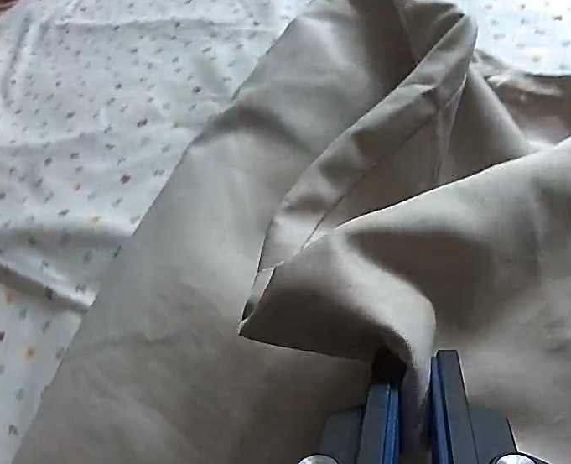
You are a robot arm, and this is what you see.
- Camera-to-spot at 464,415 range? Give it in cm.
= 8.5
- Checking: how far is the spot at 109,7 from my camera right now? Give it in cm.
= 52.8
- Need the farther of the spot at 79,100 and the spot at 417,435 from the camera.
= spot at 79,100
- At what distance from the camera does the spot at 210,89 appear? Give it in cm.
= 34.4
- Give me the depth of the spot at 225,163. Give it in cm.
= 23.1
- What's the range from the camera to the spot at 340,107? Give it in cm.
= 23.2
